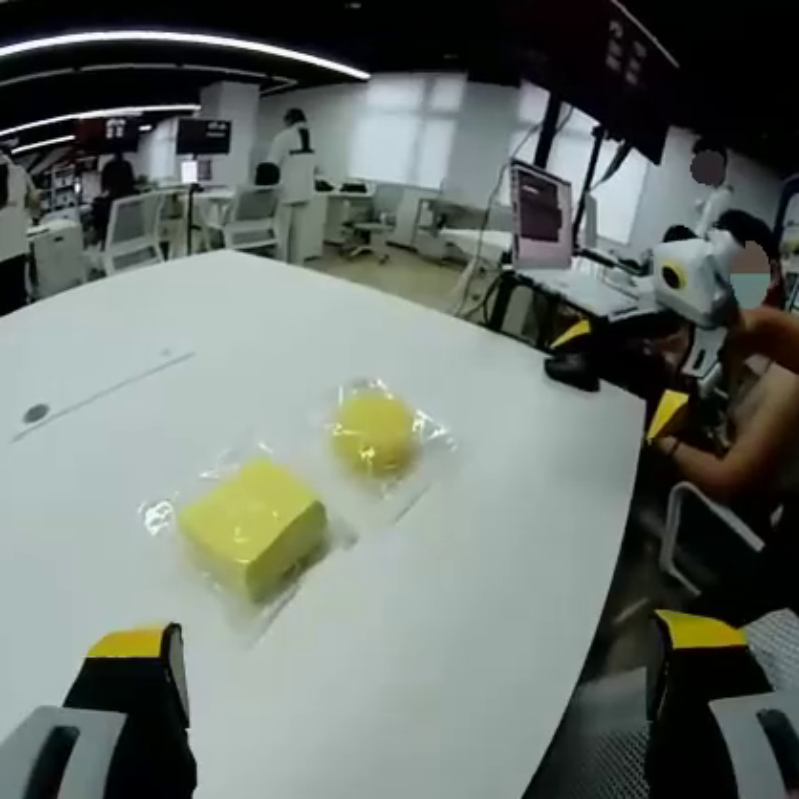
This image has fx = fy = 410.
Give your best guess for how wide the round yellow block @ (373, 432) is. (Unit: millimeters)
69 millimeters

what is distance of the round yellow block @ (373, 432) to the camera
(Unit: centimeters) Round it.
36 centimeters

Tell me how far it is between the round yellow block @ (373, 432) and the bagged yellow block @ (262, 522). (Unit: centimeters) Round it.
14 centimeters

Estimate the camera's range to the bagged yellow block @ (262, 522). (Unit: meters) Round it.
0.25 meters

